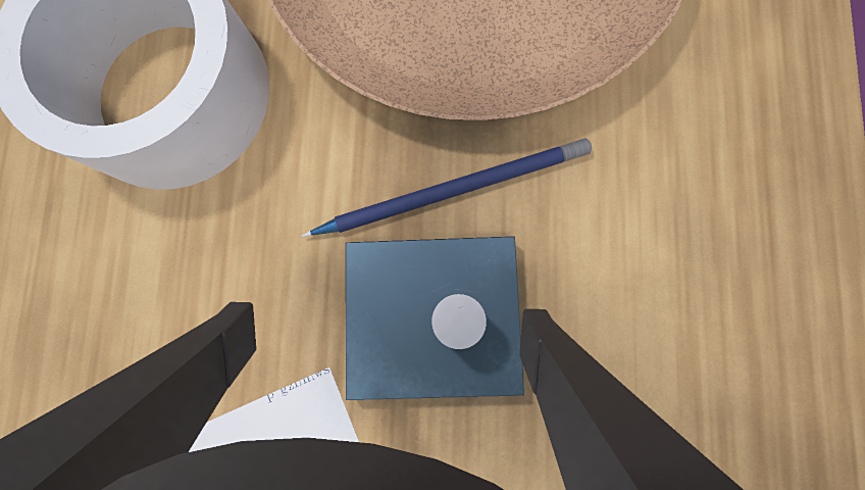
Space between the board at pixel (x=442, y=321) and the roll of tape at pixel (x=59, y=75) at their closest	8 centimetres
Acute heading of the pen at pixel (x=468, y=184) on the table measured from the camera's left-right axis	17 degrees
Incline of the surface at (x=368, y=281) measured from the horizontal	0 degrees
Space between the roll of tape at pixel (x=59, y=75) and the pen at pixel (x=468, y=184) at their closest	5 centimetres
